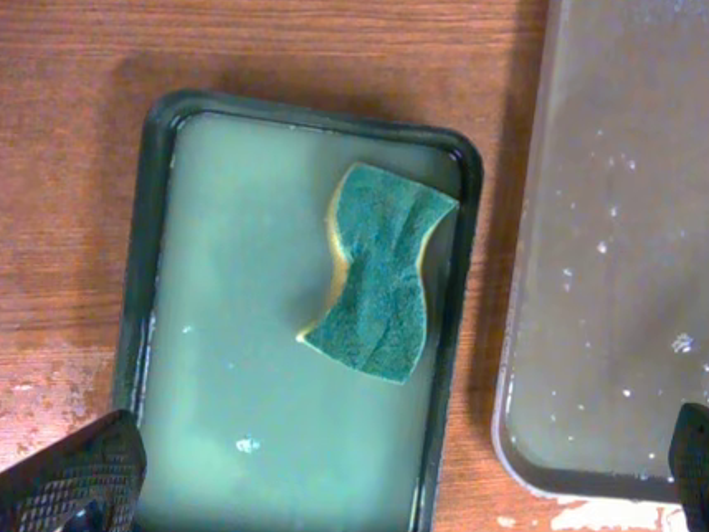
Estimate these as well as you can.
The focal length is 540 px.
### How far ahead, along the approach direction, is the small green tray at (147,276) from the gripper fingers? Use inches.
Estimated 8.0 in.

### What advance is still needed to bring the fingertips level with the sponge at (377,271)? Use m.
That'd be 0.205 m.

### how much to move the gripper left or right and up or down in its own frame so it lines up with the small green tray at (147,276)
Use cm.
Move the gripper 15.5 cm to the left and 8.2 cm down.

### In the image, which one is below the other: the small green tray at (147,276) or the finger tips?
In the image, the finger tips are below the small green tray at (147,276).

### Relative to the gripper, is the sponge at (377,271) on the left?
Yes

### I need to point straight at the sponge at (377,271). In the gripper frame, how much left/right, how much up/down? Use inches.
The alignment correction needed for the sponge at (377,271) in gripper coordinates is 0.8 in to the left and 3.1 in down.

